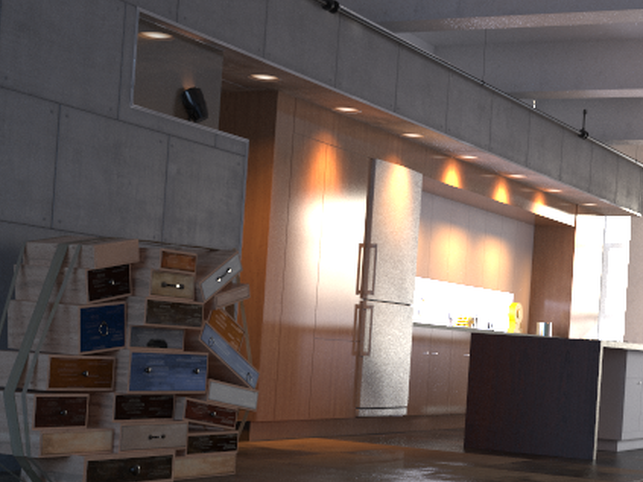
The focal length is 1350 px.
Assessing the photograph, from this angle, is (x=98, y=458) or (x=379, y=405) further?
(x=379, y=405)

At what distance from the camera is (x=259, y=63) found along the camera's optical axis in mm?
9559

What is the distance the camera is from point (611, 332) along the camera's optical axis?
81.1ft

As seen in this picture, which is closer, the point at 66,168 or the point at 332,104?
the point at 66,168

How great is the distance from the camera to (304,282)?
1095cm

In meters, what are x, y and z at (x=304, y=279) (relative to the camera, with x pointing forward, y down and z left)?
(10.95, 0.31, 0.13)

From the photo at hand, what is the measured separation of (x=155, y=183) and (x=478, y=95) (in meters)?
4.99

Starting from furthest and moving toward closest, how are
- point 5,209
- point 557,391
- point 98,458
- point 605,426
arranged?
point 605,426 > point 557,391 > point 5,209 > point 98,458

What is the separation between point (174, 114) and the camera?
8.77 metres

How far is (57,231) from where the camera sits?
25.2ft

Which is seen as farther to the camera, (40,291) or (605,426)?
(605,426)

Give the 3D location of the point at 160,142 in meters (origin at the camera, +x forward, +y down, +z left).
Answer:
(8.47, -0.60, 0.98)

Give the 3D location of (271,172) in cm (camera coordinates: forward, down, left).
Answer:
(1050, -52, 38)

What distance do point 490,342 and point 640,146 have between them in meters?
8.75

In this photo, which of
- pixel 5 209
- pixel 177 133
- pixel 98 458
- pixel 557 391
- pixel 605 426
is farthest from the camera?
pixel 605 426

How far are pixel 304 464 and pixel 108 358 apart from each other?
7.04ft

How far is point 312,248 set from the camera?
36.2 ft

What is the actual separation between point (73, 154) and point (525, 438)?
189 inches

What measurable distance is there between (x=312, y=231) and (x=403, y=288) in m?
1.63

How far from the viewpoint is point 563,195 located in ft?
51.8

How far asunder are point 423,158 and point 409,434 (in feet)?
8.54

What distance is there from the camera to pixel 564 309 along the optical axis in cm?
1655

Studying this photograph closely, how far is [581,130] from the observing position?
49.1 ft
